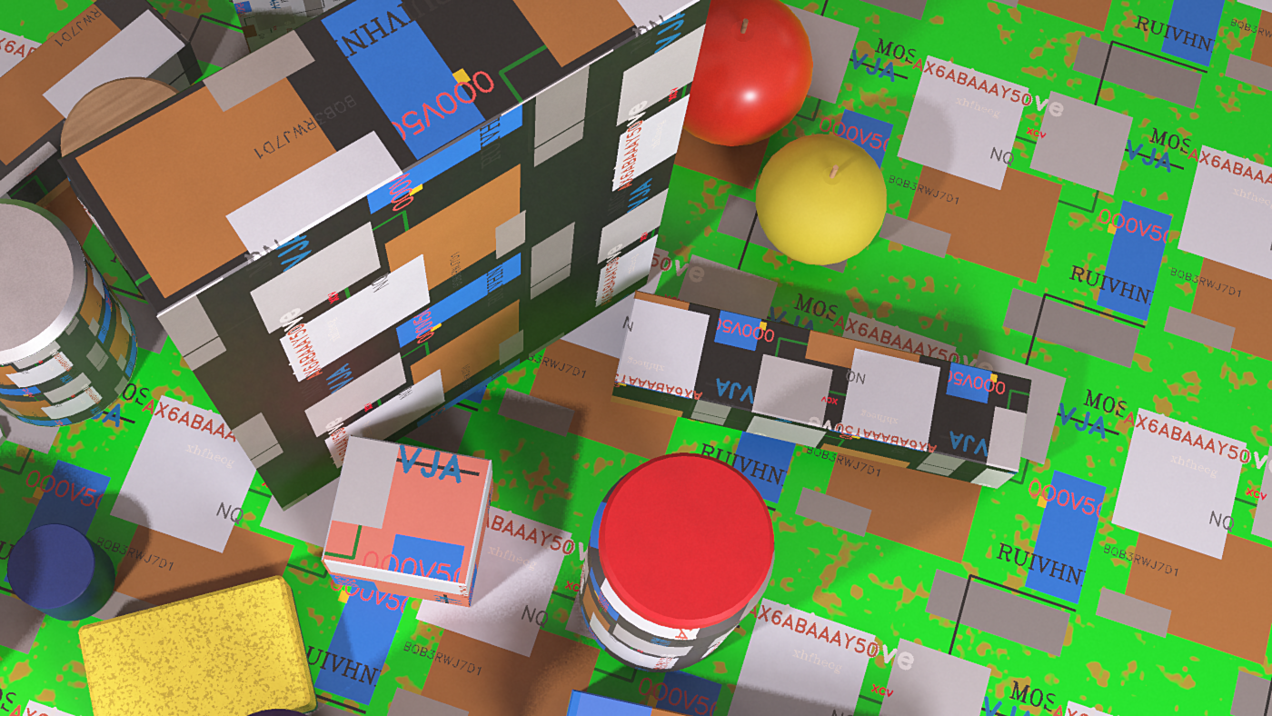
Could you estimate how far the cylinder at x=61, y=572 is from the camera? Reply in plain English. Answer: That's 72.9 cm.
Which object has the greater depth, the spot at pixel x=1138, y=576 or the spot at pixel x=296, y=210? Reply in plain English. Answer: The spot at pixel x=1138, y=576 sits farther back.
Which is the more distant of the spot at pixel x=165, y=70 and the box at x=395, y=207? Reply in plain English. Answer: The spot at pixel x=165, y=70 is farther.
